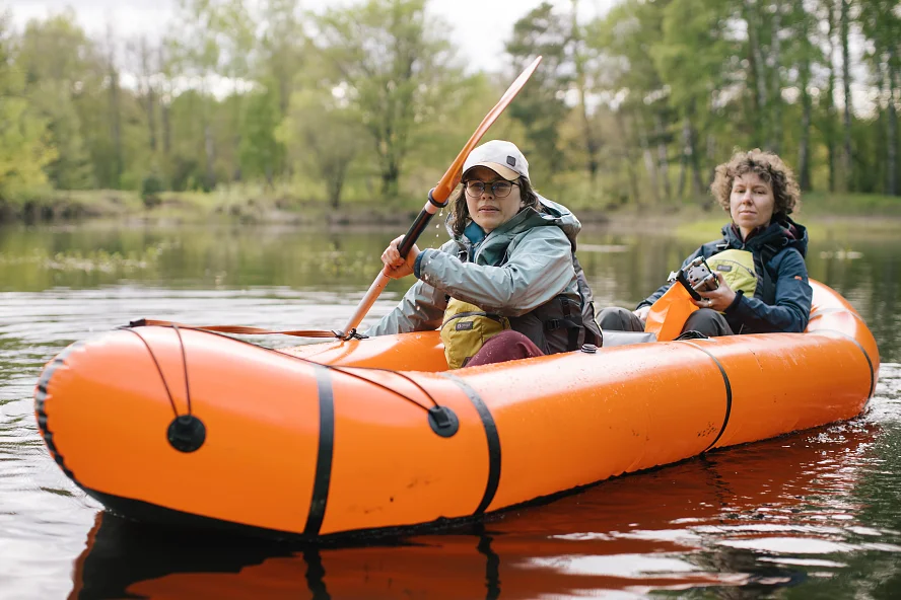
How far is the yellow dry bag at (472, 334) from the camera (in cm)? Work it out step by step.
Opposite edges: (453, 297), (453, 369)
Physical size ≈ 30.1 cm
Size in the image = 369 - 297 = 72 px
Focal length ≈ 910 px
Depth = focal length × physical size / size in the image = 910 × 30.1 / 72 = 380.4 cm
